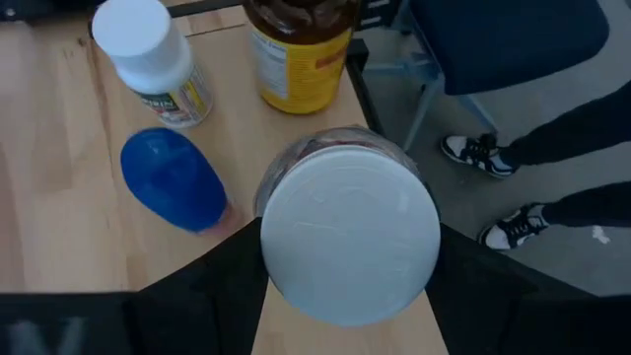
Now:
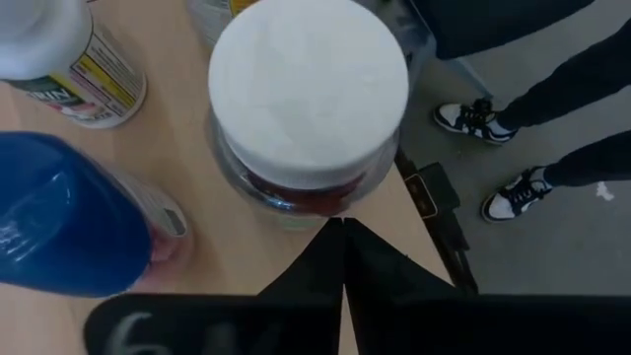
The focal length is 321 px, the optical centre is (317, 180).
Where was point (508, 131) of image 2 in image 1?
[509, 167]
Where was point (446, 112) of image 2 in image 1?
[452, 143]
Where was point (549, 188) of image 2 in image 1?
[545, 225]
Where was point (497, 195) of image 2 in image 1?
[494, 226]
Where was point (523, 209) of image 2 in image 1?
[518, 242]
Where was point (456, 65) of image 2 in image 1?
[466, 101]
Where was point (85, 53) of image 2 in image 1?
[189, 79]
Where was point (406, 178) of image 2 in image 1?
hidden
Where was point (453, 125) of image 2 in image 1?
[458, 156]
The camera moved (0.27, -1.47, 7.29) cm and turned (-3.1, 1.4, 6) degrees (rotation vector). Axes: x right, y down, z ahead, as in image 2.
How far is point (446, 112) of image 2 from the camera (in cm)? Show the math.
Same point in image 1: (452, 143)
Lens distortion: small
Without the rotation = (452, 143) rotated by (3.1, -1.4, -6) degrees = (439, 112)
Parallax in x = 439 - 446 = -7 px, too small to triangulate
Depth by eye: about 115.9 cm
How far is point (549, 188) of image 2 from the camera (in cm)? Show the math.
Same point in image 1: (545, 225)
Lens distortion: small
Without the rotation = (545, 225) rotated by (3.1, -1.4, -6) degrees = (535, 184)
Parallax in x = 535 - 549 = -14 px
Pixels from centre = 535 - 317 = 218 px
Depth = (focal length * move right - pixels from centre * move ahead) / parallax = (321 * 0.27 - 218 * 7.29) / (-14) = (86.67 - 1589.22) / (-14) = -1502.55 / (-14) = 107.3 cm
